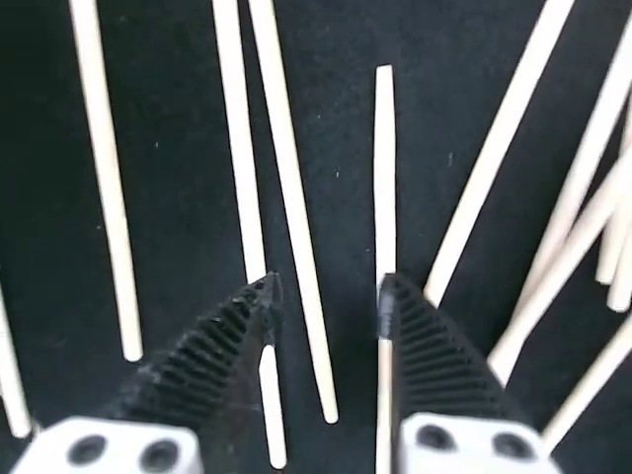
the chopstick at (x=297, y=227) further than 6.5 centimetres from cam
yes

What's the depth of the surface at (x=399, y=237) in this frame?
13 centimetres

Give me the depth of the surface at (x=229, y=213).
13 centimetres

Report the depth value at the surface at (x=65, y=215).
13 centimetres

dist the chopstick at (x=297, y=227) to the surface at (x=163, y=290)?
5 centimetres

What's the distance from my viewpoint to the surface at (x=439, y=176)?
13 centimetres

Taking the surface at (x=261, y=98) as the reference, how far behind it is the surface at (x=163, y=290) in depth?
2 centimetres

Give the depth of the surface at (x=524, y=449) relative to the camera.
7 centimetres

